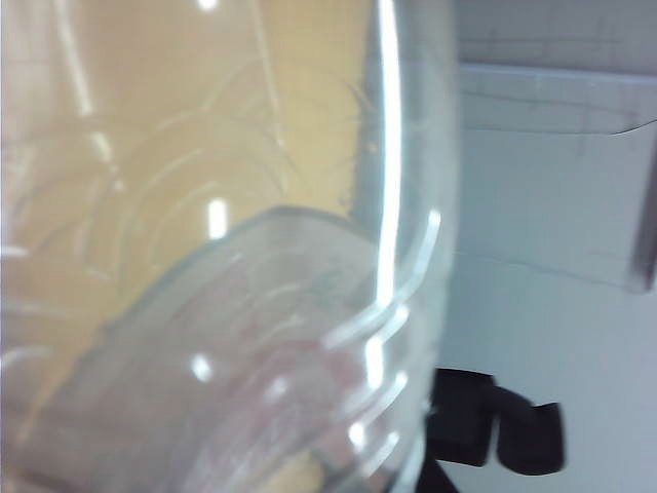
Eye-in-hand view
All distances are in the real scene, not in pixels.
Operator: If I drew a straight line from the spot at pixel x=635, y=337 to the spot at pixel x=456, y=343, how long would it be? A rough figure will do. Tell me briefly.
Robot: 0.6 m or so.
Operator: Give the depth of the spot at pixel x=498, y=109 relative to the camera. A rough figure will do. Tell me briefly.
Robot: Somewhere near 1.5 m.
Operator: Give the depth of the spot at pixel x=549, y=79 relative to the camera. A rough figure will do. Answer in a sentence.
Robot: It's roughly 1.5 m from the lens.
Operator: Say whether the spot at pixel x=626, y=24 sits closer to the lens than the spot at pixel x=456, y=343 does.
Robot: Yep
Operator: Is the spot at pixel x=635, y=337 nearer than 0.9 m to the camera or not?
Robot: Nope
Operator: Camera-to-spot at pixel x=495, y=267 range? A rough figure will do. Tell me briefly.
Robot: Roughly 1.6 m.
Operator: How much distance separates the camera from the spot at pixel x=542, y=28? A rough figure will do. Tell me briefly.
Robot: Maybe 1.5 m.
